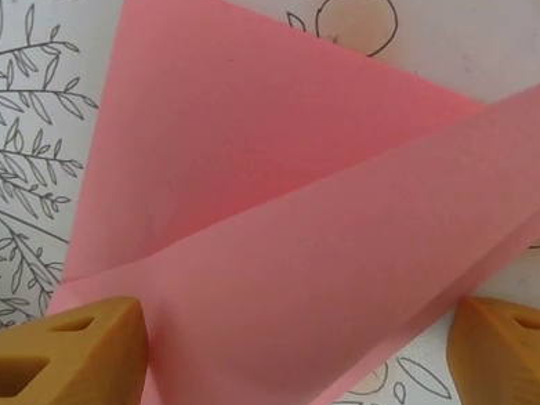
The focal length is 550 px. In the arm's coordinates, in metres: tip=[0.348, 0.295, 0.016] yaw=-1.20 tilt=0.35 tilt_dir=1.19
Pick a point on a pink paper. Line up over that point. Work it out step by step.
Pink paper: at (297, 201)
Going straight down, the gripper lands at: (304, 323)
Offset right in the picture ≈ -0.001 m
Offset up in the picture ≈ 0.022 m
Picture right, in the arm's axes = (cos(yaw), sin(yaw)) = (cos(-1.20), sin(-1.20)) = (0.362, -0.932)
Picture up, in the arm's axes = (-sin(yaw), cos(yaw)) = (0.932, 0.362)
Move = offset right × picture right + offset up × picture up = -0.001 × (0.362, -0.932) + 0.022 × (0.932, 0.362) = (0.020, 0.009) m
Target = tip + move = (0.348, 0.295) + (0.020, 0.009) = (0.368, 0.304) m
Length of the move = √(0.020² + 0.009²) = 0.022 m
Already lined up (within 0.02 m)? 0.022 ≥ 0.02, so no
